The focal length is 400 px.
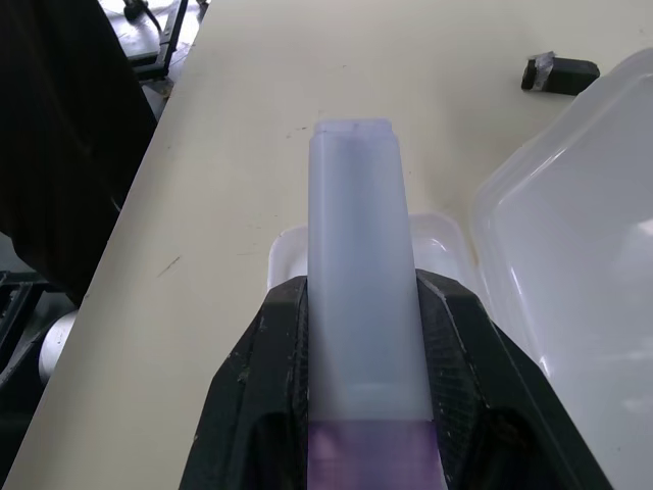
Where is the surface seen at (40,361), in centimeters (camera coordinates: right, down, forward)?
(-19.6, 8.0, 27.7)

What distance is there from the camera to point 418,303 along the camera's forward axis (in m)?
0.087

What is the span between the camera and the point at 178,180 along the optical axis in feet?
0.779

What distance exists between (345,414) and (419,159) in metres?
0.170

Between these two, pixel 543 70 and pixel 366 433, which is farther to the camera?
pixel 543 70

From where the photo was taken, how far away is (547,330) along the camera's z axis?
15.5 cm

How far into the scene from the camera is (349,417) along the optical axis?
0.248ft

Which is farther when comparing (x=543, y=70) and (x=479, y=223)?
(x=543, y=70)

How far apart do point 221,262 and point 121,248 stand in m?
0.060

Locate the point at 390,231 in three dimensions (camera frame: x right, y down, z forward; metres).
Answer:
(0.016, -0.004, 0.095)

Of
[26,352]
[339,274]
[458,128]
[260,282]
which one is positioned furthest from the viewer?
[26,352]

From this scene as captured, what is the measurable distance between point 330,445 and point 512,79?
0.830 ft

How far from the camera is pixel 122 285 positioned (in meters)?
0.198

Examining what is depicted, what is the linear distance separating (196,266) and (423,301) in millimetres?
140

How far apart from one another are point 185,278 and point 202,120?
124mm

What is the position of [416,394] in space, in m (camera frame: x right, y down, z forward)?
(0.018, 0.028, 0.076)

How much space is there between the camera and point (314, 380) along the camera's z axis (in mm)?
78

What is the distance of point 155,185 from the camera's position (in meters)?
0.237

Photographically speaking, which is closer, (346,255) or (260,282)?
(346,255)

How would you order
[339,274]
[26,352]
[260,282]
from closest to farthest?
[339,274] → [260,282] → [26,352]

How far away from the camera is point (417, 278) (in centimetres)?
9.1

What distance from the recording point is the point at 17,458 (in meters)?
0.156

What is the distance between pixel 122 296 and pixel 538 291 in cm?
18.8
